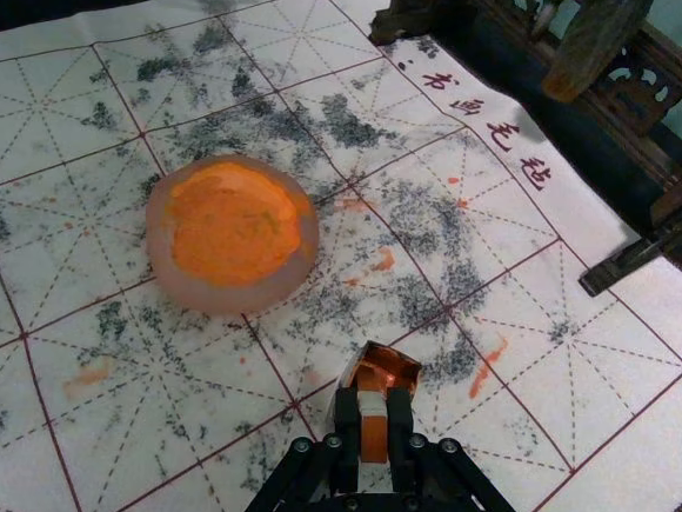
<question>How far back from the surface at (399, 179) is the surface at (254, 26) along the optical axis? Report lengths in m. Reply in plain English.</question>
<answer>That's about 0.072 meters.</answer>
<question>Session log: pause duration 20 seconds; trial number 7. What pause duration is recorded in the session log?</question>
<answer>The recorded pause duration is 20 seconds.</answer>
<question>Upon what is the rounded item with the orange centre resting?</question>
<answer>It is resting on the white mat marked with red grid lines.</answer>
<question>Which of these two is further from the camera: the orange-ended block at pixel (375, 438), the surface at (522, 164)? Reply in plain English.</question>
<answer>The surface at (522, 164), it's more distant.</answer>
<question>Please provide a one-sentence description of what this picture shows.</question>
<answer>A black gripper holds a small orange and white object with a shiny copper-coloured piece at its far end, above a stained white mat with red grid lines, where a rounded, translucent item with an orange centre lies near some dark carved wooden objects.</answer>
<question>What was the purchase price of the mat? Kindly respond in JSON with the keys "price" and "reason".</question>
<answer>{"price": null, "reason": "The purchase price of the mat cannot be determined from the photo."}</answer>
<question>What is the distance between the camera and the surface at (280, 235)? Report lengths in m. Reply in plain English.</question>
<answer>About 0.258 meters from the camera.</answer>
